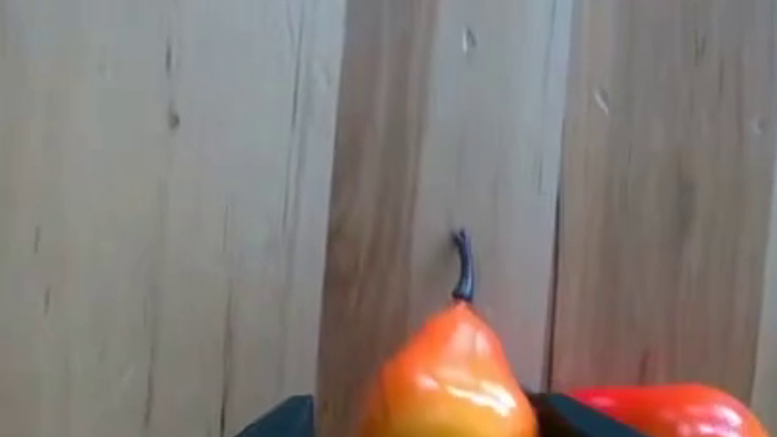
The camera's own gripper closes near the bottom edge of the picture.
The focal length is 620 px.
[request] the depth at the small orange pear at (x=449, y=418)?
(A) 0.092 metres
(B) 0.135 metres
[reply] A
